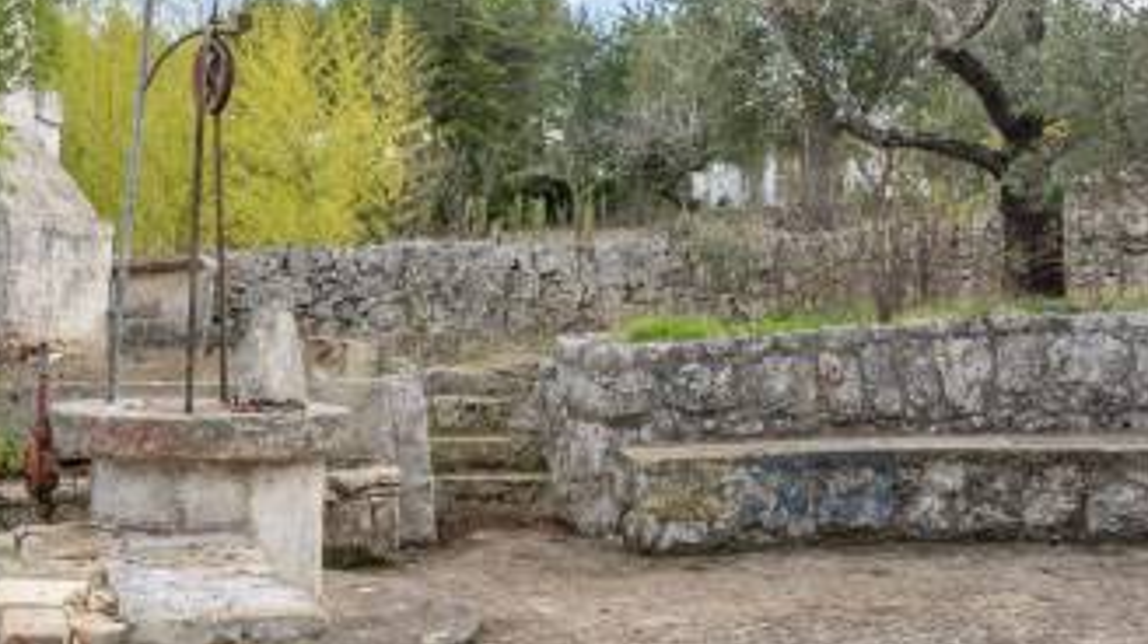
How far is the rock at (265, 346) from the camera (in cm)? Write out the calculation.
Opposite edges: (269, 301), (269, 405)
Real span ≈ 40.6 cm
Span in the image = 405 - 301 = 104 px
Focal length ≈ 1630 px
Distance from the camera = focal length · real span / span in the image = 1630 · 40.6 / 104 = 636.3 cm
